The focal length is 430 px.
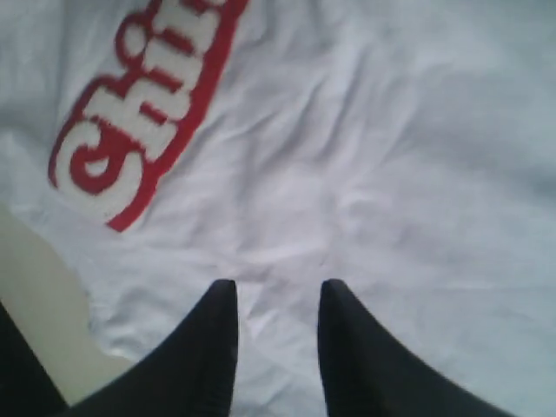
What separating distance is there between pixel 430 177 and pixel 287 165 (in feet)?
0.237

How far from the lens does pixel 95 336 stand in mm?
306

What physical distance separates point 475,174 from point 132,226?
0.207 metres

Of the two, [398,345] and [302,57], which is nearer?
[398,345]

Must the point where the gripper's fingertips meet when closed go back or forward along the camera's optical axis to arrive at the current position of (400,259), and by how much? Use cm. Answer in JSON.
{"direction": "forward", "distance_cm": 8.5}

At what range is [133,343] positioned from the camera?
28.9 centimetres

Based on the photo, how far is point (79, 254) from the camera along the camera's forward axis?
306 mm

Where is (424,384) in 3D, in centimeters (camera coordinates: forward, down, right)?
(7.0, 3.1, 2.4)

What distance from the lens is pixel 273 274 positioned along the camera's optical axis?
0.236 metres

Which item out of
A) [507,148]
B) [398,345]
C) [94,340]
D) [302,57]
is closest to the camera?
[398,345]

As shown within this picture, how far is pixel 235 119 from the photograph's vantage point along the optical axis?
0.790 ft

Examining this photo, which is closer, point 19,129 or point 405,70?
point 405,70

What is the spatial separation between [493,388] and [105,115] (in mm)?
270

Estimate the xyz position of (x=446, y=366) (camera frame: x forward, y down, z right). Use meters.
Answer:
(0.198, 0.080, 0.078)

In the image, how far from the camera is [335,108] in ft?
0.709

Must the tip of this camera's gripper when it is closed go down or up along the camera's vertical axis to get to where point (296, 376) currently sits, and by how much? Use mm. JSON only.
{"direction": "down", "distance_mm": 67}

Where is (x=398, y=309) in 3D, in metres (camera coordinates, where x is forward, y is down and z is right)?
(0.207, 0.057, 0.058)

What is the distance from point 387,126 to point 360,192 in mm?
34

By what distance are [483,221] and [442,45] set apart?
8.1cm

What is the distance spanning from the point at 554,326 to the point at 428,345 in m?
0.052

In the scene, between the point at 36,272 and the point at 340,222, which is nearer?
the point at 340,222

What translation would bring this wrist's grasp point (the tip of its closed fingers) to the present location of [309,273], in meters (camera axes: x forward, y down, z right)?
(0.106, 0.011, 0.018)

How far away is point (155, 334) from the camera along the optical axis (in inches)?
11.04

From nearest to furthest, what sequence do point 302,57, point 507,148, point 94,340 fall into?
point 507,148
point 302,57
point 94,340

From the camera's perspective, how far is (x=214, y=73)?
0.247 metres

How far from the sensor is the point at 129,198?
282 millimetres

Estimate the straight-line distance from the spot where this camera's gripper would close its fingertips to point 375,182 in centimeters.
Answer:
10.7
